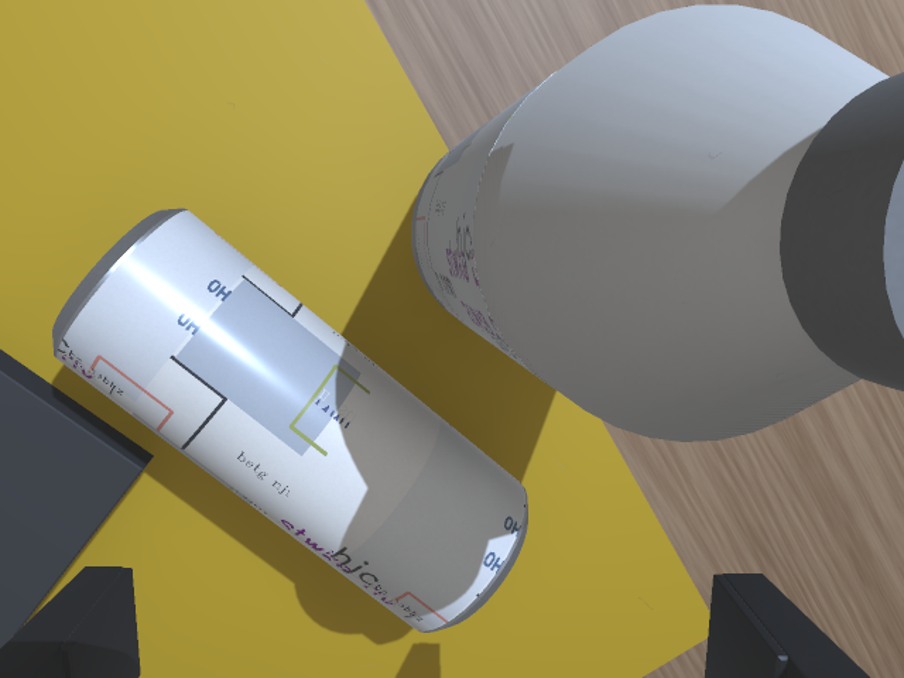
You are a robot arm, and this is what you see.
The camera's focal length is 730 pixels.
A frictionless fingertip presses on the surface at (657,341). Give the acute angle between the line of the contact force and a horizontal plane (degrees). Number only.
28
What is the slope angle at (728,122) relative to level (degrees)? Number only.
62
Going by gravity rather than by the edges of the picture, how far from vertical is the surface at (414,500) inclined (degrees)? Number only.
71
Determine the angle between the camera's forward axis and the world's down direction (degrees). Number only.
12
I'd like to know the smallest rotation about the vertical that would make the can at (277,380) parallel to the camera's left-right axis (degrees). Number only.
41
